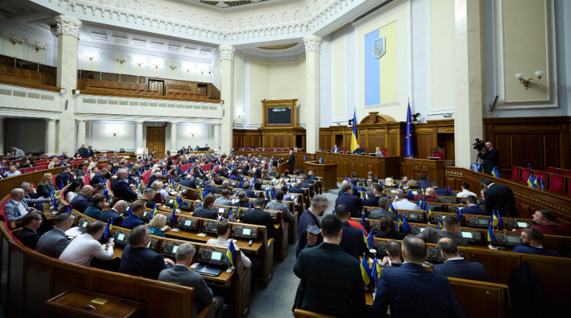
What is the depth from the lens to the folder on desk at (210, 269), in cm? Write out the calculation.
Opposite edges: (194, 267), (221, 272)
True size across the line of sight: about 30.2 cm
Apparent size = sqrt((221 - 194)^2 + (272 - 267)^2) = 27 px
Focal length: about 260 px
Distance = focal length * true size / apparent size = 260 * 30.2 / 27 = 290.8 cm
